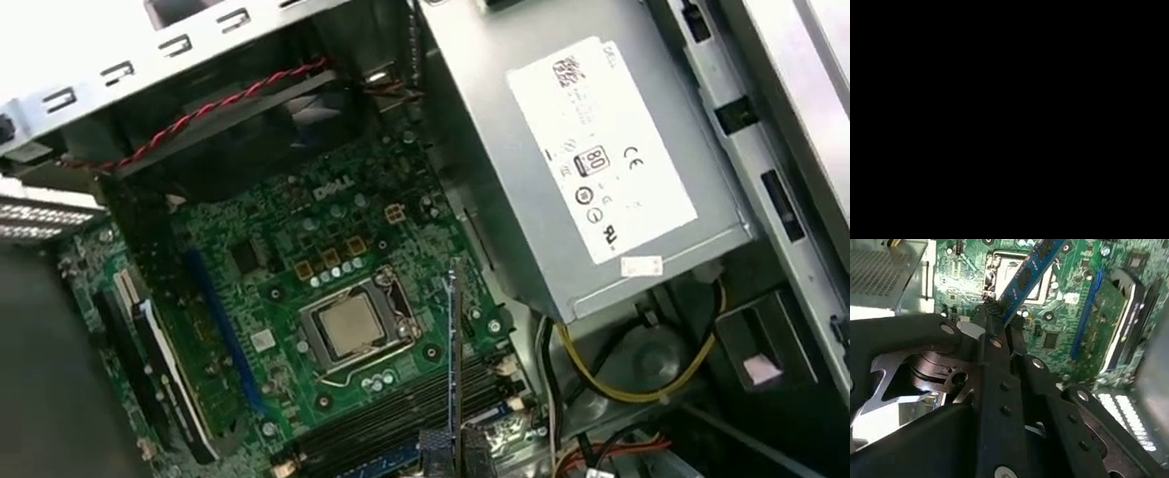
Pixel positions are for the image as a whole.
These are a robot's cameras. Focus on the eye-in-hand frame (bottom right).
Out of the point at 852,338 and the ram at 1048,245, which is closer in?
point at 852,338
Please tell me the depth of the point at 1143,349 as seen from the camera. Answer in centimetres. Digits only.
38.8
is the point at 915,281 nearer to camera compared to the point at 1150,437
yep
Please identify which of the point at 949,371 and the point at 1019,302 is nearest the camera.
point at 949,371
